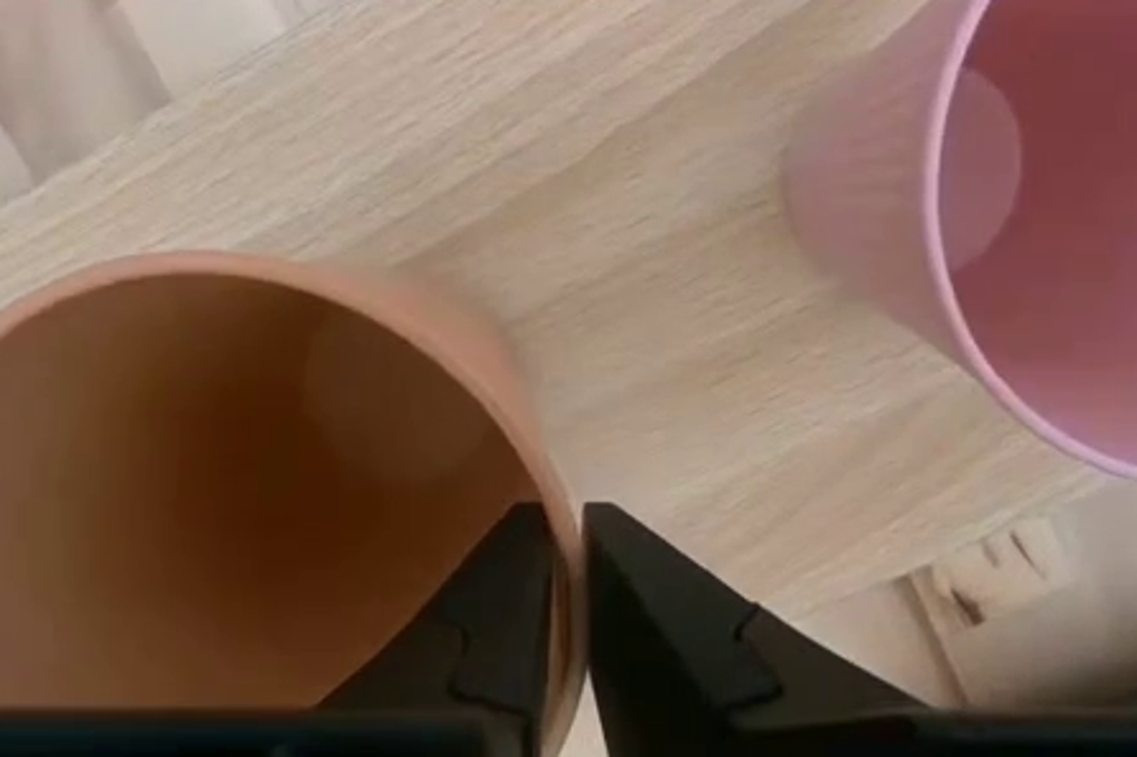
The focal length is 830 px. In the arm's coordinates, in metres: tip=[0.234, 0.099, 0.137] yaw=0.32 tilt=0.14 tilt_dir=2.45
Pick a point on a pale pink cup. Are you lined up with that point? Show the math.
Pale pink cup: at (1115, 182)
Where the gripper would land: (572, 370)
Error right in the picture ≈ 0.107 m
Error up in the picture ≈ 0.048 m
Picture right, in the arm's axes = (cos(yaw), sin(yaw)) = (cos(0.32), sin(0.32)) = (0.949, 0.315)
Picture up, in the arm's axes = (-sin(yaw), cos(yaw)) = (-0.315, 0.949)
Move = error right × picture right + error up × picture up = 0.107 × (0.949, 0.315) + 0.048 × (-0.315, 0.949) = (0.086, 0.079) m
Target = tip + move = (0.234, 0.099) + (0.086, 0.079) = (0.320, 0.178) m
Distance to move = √(0.086² + 0.079²) = 0.117 m
Lined up (within 0.02 m)? 0.117 ≥ 0.02, so no
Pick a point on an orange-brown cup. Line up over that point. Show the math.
Orange-brown cup: at (200, 503)
Where the gripper would land: (572, 370)
Error right in the picture ≈ -0.069 m
Error up in the picture ≈ -0.012 m
Picture right, in the arm's axes = (cos(yaw), sin(yaw)) = (cos(0.32), sin(0.32)) = (0.949, 0.315)
Picture up, in the arm's axes = (-sin(yaw), cos(yaw)) = (-0.315, 0.949)
Move = error right × picture right + error up × picture up = -0.069 × (0.949, 0.315) + (-0.012) × (-0.315, 0.949) = (-0.062, -0.033) m
Target = tip + move = (0.234, 0.099) + (-0.062, -0.033) = (0.172, 0.066) m
Distance to move = √((-0.062)² + (-0.033)²) = 0.070 m
Lined up to begin with (within 0.02 m)? 0.070 ≥ 0.02, so no
